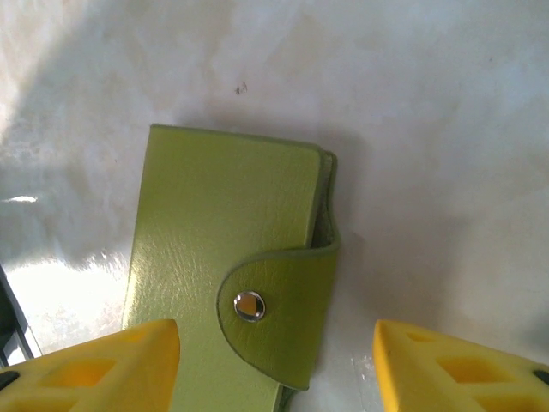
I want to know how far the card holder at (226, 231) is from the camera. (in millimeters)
Relative to the camera, the card holder at (226, 231) sits at a depth of 113 millimeters.
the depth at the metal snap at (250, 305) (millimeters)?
In this image, the depth of the metal snap at (250, 305) is roughly 105 millimeters.
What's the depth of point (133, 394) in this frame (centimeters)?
Relative to the camera, point (133, 394) sits at a depth of 7 centimeters.
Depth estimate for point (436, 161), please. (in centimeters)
Looking through the camera, point (436, 161) is about 10 centimeters away.
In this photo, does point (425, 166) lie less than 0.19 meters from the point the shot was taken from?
yes
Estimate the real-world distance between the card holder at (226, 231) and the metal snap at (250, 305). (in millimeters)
Taking depth into account, the card holder at (226, 231) and the metal snap at (250, 305) are 26 millimeters apart.
